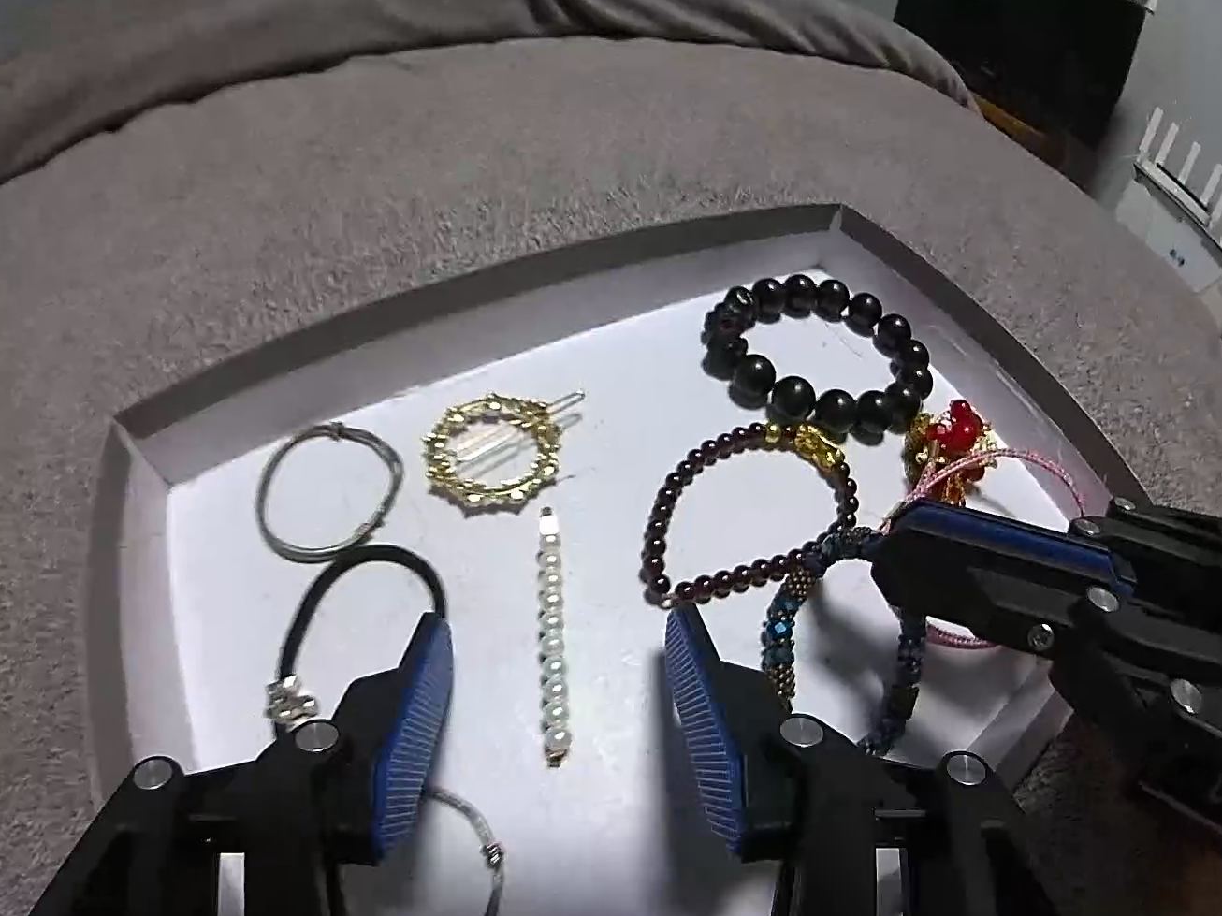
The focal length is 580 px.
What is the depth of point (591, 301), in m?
0.193
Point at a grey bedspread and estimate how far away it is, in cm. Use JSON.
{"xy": [257, 35], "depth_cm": 39.7}
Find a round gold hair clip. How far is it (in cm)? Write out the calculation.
Pixel: (532, 419)
Edge pixels: (424, 452), (559, 451)
Span in pixels = √((559 − 424)² + (452 − 451)²) = 135 px
Real span ≈ 4.0 cm
Depth = focal length × real span / span in pixels = 580 × 4.0 / 135 = 17.2 cm
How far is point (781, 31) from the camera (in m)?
0.530
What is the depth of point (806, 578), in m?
0.140
